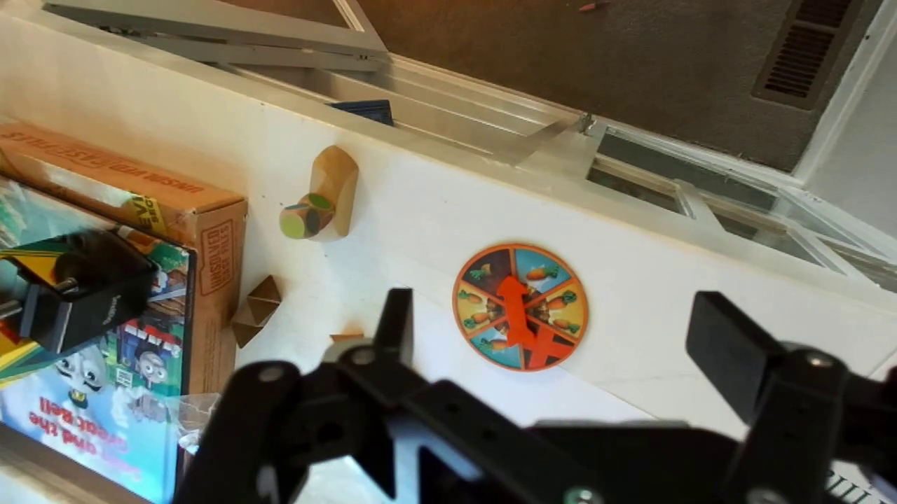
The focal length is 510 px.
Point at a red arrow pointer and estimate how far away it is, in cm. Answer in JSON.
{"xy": [516, 314], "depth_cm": 35.7}
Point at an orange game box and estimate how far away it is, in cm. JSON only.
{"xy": [216, 245], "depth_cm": 38.4}
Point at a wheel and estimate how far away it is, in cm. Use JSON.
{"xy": [563, 308], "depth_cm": 35.1}
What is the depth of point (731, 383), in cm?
13.6
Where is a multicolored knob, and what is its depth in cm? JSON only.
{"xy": [308, 216], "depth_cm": 32.4}
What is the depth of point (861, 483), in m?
0.344
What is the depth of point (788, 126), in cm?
117.6
